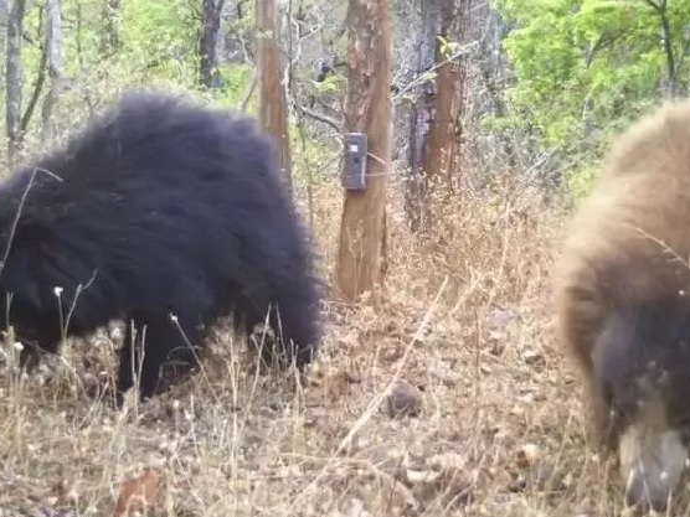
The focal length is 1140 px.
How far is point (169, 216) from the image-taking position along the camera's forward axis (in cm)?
532

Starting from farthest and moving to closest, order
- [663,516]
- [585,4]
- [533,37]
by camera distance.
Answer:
[533,37]
[585,4]
[663,516]

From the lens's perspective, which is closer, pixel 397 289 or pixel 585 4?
pixel 397 289

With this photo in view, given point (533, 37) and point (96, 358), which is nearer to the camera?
point (96, 358)

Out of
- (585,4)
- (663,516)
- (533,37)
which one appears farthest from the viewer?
(533,37)

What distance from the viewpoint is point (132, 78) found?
10767 millimetres

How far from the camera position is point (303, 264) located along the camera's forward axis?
19.4 ft

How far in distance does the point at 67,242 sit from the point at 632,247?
2500 millimetres

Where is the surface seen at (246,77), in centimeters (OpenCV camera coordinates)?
(-128, -235, 1480)

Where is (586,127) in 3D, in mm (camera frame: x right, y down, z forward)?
(2679, -1460, 12635)

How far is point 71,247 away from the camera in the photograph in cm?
511

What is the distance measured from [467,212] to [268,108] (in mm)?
1635

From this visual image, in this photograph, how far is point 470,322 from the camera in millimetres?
6494

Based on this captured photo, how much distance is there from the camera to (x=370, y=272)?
23.4ft

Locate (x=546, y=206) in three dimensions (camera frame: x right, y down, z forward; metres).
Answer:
(1.63, -0.42, 9.21)

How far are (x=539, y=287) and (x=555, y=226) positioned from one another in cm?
93

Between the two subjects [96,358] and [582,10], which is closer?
[96,358]

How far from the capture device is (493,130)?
13.9m

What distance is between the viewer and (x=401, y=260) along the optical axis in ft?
26.8

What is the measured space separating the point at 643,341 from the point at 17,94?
7734mm

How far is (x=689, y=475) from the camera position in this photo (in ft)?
12.8

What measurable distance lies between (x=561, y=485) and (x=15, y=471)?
81.9 inches

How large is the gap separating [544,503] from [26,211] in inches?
102
